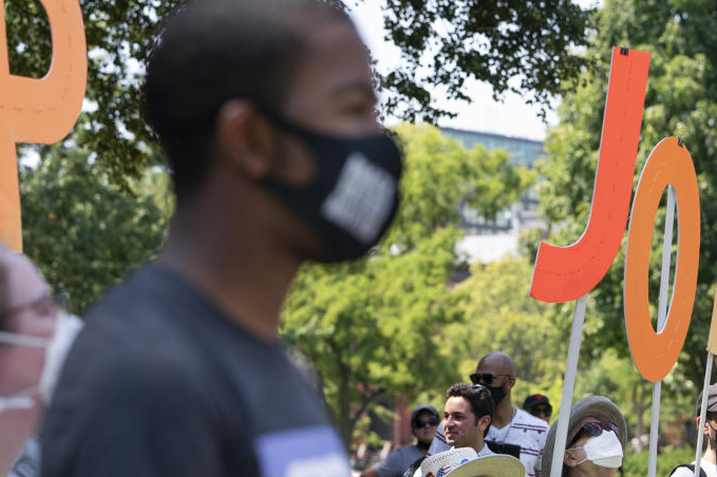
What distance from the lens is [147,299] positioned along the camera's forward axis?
1.28 m

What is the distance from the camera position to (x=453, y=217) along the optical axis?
3700cm

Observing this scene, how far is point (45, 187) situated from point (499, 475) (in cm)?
2090

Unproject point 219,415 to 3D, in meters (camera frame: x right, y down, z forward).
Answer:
(-0.14, 0.18, 1.22)

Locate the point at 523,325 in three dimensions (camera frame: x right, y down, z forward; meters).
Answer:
(6.33, 3.35, 46.45)

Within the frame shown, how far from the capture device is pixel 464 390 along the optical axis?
6.41m

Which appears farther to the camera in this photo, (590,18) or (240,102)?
(590,18)

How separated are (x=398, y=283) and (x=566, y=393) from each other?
2935 centimetres

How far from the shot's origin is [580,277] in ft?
17.1

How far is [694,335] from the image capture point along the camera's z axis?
22.3m

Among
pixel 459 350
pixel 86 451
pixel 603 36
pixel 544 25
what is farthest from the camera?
pixel 459 350

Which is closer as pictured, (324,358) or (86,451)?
(86,451)

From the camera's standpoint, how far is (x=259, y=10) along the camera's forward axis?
1340mm

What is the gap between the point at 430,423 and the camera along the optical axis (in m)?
8.49

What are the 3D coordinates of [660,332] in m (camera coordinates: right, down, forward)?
(1.51, 0.47, 6.02)

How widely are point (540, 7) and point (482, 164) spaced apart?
26108 mm

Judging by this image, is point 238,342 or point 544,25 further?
point 544,25

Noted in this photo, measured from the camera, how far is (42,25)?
12.8 metres

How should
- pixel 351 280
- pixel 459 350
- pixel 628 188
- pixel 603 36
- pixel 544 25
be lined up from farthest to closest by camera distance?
pixel 459 350 → pixel 351 280 → pixel 603 36 → pixel 544 25 → pixel 628 188

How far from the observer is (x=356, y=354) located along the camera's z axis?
116 feet

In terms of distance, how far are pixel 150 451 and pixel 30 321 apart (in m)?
0.94

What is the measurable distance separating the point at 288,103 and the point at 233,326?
0.82 ft

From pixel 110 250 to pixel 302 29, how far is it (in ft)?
80.0
